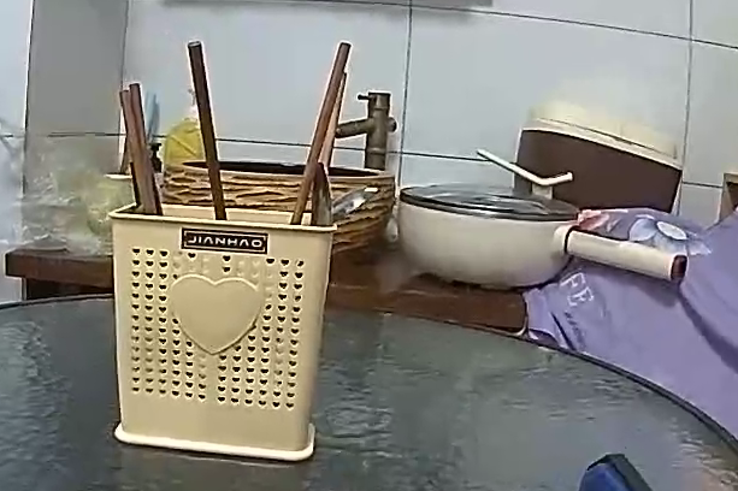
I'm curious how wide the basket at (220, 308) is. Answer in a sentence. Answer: My estimate is 13.1 centimetres.
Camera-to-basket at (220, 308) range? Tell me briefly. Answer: About 46.3 centimetres from the camera.
